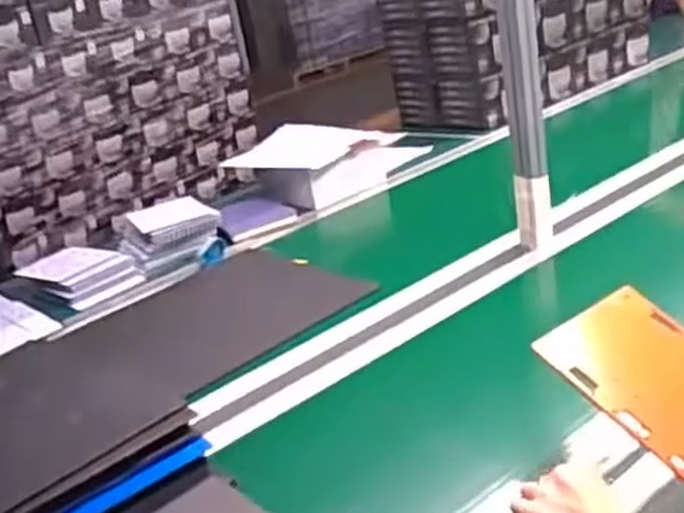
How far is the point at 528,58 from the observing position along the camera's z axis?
1.298 metres

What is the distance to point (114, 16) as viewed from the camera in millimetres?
2382

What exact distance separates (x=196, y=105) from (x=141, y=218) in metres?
1.084

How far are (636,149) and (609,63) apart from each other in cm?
29.4

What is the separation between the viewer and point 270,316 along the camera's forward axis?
1.368 metres

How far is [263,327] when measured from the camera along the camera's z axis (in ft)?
4.472

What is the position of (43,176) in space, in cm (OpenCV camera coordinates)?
(-82.1, -21.9, 241.3)

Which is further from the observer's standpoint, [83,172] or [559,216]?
[83,172]

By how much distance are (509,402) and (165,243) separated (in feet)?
2.190

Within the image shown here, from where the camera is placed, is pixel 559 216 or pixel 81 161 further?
pixel 81 161

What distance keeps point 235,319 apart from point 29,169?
1.266 meters

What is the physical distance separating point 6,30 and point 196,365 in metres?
1.281

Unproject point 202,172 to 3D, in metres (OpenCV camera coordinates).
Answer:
(-0.423, -0.254, 2.672)

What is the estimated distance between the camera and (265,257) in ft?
4.673

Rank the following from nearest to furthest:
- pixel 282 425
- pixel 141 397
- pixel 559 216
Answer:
pixel 282 425
pixel 141 397
pixel 559 216

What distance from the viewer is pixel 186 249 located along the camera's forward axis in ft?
5.231

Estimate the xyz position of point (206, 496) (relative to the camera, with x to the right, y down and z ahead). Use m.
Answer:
(-0.136, 0.243, 0.879)

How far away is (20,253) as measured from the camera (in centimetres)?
242.5

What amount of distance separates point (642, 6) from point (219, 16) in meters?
1.168

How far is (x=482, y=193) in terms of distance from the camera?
1.973m

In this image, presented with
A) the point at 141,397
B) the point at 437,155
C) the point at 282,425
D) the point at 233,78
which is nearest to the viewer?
the point at 282,425

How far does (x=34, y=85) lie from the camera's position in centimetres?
227.7

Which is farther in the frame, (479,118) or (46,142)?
(46,142)
